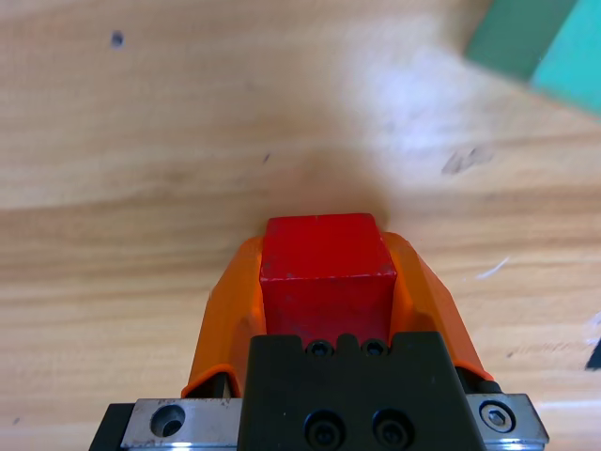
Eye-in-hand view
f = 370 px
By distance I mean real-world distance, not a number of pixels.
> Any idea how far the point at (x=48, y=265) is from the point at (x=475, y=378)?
My estimate is 16.6 centimeters.
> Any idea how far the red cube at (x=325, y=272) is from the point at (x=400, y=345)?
My estimate is 3.8 centimeters.
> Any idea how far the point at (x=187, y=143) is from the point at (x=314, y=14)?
My estimate is 5.9 centimeters.
